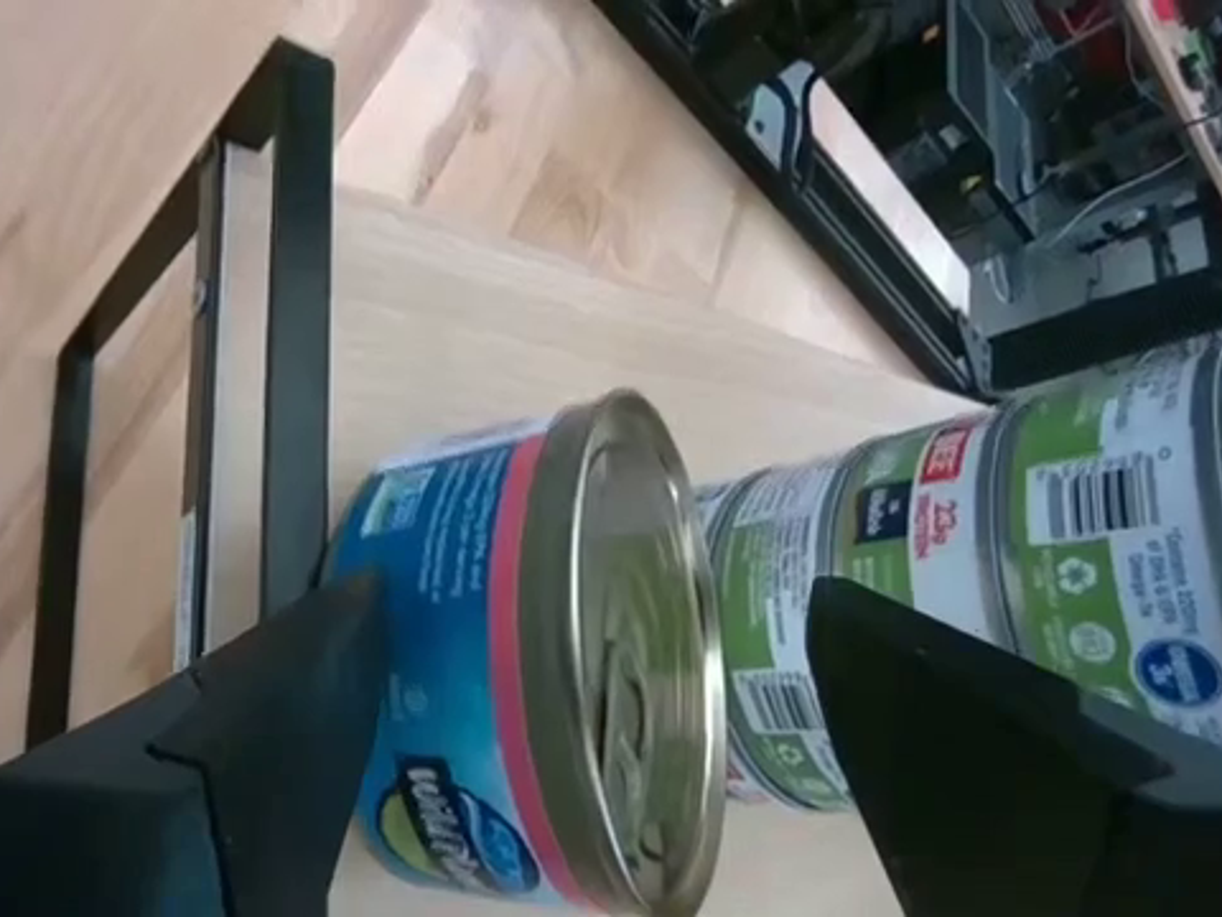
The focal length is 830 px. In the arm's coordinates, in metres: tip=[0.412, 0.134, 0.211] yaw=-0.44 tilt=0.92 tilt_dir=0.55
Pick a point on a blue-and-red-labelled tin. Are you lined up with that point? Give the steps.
Blue-and-red-labelled tin: at (540, 798)
Spot straight below the gripper: (181, 705)
Gap right in the picture ≈ -0.007 m (measured in the arm's xy plane; from this camera angle, the point appears right of the landing spot)
Gap up in the picture ≈ -0.024 m
Picture right, in the arm's axes = (cos(yaw), sin(yaw)) = (cos(-0.44), sin(-0.44)) = (0.905, -0.426)
Picture up, in the arm's axes = (-sin(yaw), cos(yaw)) = (0.426, 0.905)
Move = gap right * picture right + gap up * picture up = -0.007 * (0.905, -0.426) + (-0.024) * (0.426, 0.905) = (-0.017, -0.019) m
Target = tip + move = (0.412, 0.134) + (-0.017, -0.019) = (0.395, 0.115) m
Length of the move = sqrt((-0.017)^2 + (-0.019)^2) = 0.025 m
Lined up (within 0.02 m)? 0.025 >= 0.02, so no
